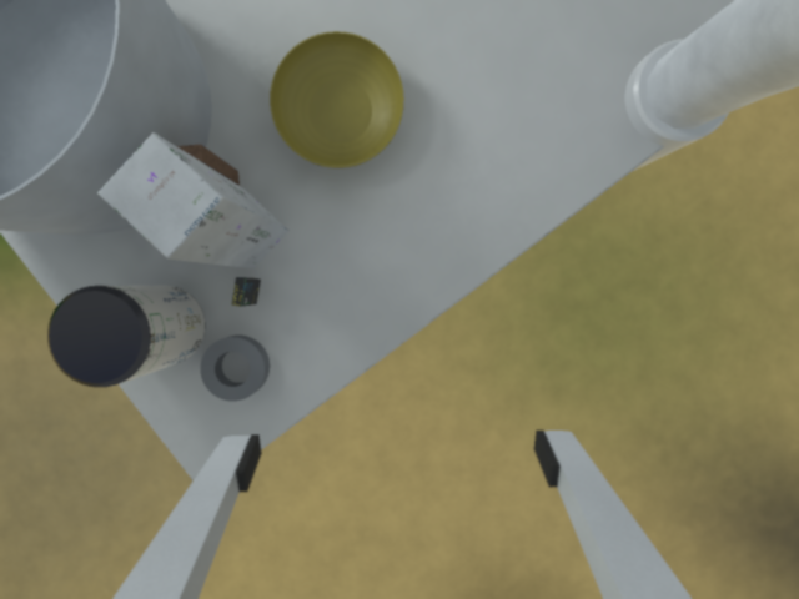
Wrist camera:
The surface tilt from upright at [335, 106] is 90°.
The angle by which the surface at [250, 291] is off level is 90°.
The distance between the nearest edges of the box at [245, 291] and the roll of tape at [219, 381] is 3.1 centimetres.
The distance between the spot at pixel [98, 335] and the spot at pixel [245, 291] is 11.2 centimetres.
